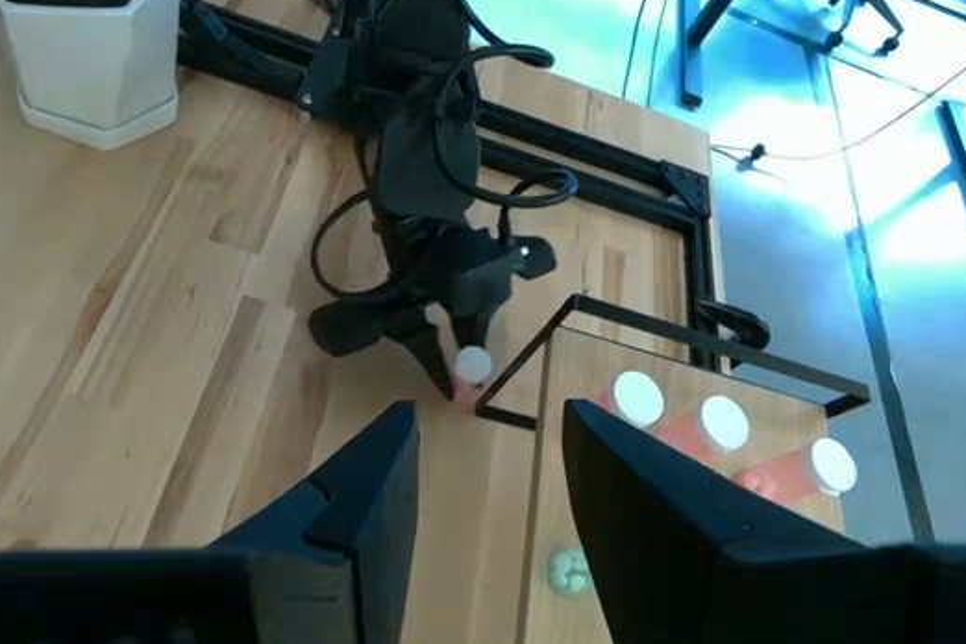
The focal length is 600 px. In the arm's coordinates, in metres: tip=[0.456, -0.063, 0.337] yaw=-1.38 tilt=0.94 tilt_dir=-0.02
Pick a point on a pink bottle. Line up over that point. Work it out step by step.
Pink bottle: pixel (709, 432)
Spot straight below the gripper: (312, 610)
Error right in the picture ~ 0.162 m
Error up in the picture ~ 0.065 m
Picture right, in the arm's axes = (cos(yaw), sin(yaw)) = (cos(-1.38), sin(-1.38)) = (0.190, -0.982)
Picture up, in the arm's axes = (-sin(yaw), cos(yaw)) = (0.982, 0.190)
Move = error right * picture right + error up * picture up = 0.162 * (0.190, -0.982) + 0.065 * (0.982, 0.190) = (0.095, -0.147) m
New position = tip + move = (0.456, -0.063) + (0.095, -0.147) = (0.551, -0.210) m
Length of the move = sqrt(0.095**2 + (-0.147)**2) = 0.175 m
Already lined up (within 0.02 m)? 0.175 >= 0.02, so no
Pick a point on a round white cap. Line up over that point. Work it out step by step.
Round white cap: pixel (831, 461)
Spot straight below the gripper: (312, 610)
Error right in the picture ~ 0.232 m
Error up in the picture ~ 0.056 m
Picture right, in the arm's axes = (cos(yaw), sin(yaw)) = (cos(-1.38), sin(-1.38)) = (0.190, -0.982)
Picture up, in the arm's axes = (-sin(yaw), cos(yaw)) = (0.982, 0.190)
Move = error right * picture right + error up * picture up = 0.232 * (0.190, -0.982) + 0.056 * (0.982, 0.190) = (0.099, -0.217) m
New position = tip + move = (0.456, -0.063) + (0.099, -0.217) = (0.555, -0.280) m
Length of the move = sqrt(0.099**2 + (-0.217)**2) = 0.239 m
Already lined up (within 0.02 m)? 0.239 >= 0.02, so no
